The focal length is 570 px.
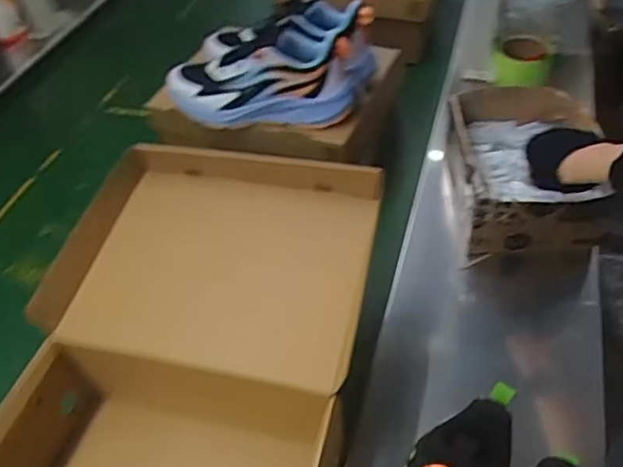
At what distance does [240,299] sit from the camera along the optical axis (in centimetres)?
62.1

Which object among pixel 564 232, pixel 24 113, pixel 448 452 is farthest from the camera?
pixel 24 113

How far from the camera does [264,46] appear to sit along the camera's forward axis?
69.2 cm

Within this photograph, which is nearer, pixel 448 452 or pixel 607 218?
pixel 448 452

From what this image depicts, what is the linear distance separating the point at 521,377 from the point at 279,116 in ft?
1.569

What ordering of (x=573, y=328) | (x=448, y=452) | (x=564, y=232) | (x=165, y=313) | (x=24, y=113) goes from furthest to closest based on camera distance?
(x=24, y=113) > (x=573, y=328) > (x=564, y=232) > (x=165, y=313) > (x=448, y=452)

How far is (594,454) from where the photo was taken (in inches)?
28.55

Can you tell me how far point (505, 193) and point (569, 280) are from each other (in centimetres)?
14.0

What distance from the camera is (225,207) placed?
63.9 cm

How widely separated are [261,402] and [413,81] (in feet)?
2.426

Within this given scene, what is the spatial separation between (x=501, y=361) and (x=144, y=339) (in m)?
0.467

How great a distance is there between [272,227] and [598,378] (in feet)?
1.576

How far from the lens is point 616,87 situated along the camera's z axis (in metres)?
1.127

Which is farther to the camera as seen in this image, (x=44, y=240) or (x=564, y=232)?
(x=44, y=240)

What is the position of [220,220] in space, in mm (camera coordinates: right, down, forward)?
(-102, -14, 633)

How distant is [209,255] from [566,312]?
47.5 centimetres

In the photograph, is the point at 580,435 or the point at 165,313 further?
the point at 580,435

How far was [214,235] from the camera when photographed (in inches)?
24.74

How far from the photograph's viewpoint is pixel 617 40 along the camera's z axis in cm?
105.9

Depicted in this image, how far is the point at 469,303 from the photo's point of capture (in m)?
0.775

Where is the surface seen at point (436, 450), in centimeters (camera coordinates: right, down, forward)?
(9.6, 16.6, 43.0)

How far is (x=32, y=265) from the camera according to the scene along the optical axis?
784mm

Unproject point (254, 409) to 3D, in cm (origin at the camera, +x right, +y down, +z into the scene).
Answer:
(-6.3, 19.6, 62.7)
